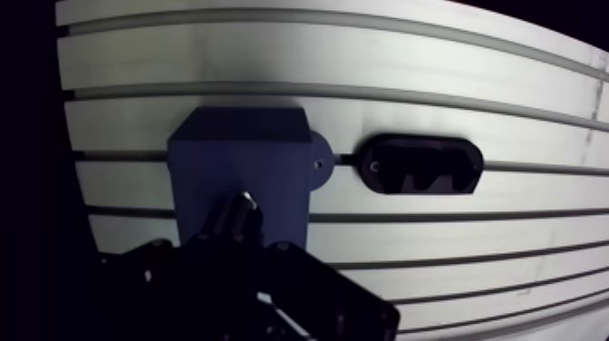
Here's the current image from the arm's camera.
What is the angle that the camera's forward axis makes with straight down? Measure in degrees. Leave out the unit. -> 25
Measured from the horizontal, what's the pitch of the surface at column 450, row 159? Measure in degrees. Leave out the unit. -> 74
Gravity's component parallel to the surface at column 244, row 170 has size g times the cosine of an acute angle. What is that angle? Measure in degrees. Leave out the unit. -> 89
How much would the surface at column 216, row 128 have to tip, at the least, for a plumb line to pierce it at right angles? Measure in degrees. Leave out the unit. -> 90
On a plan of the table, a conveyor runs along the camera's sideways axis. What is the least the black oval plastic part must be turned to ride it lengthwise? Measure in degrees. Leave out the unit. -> 9
